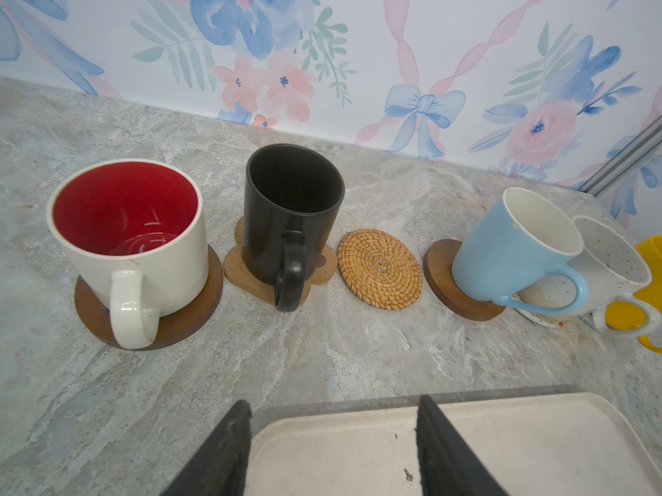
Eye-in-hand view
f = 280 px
### Tell which is farther away: the paw-shaped coaster @ <235, 266> or the dark wooden coaster @ <196, 309>.
paw-shaped coaster

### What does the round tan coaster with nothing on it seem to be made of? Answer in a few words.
Woven rattan or wicker

### Tell me how far into the scene the spot at pixel <317, 311> sits, measured from the camera. Give it in cm. Number only.
27.5

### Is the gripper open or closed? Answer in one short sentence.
The gripper is open.

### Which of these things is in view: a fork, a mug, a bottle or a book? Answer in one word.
Mug

